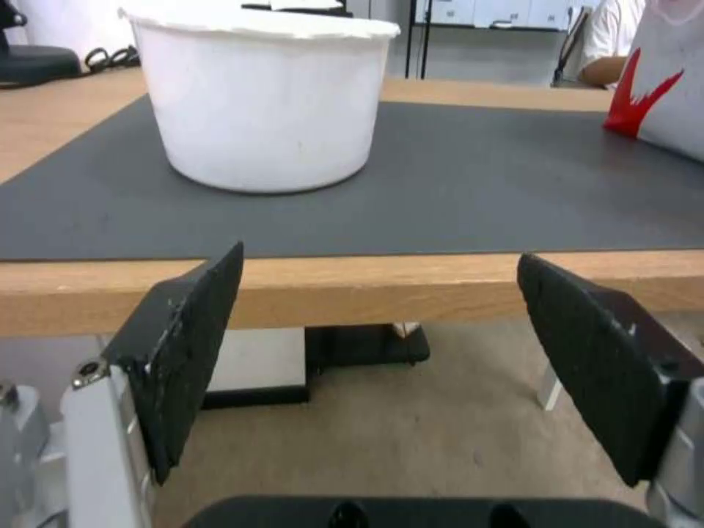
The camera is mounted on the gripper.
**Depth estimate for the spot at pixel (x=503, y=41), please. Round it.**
298 centimetres

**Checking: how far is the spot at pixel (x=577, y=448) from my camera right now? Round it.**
114 centimetres

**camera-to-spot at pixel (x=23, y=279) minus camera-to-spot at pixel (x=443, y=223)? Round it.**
-8 centimetres

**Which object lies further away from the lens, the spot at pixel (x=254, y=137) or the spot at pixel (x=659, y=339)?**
The spot at pixel (x=254, y=137)

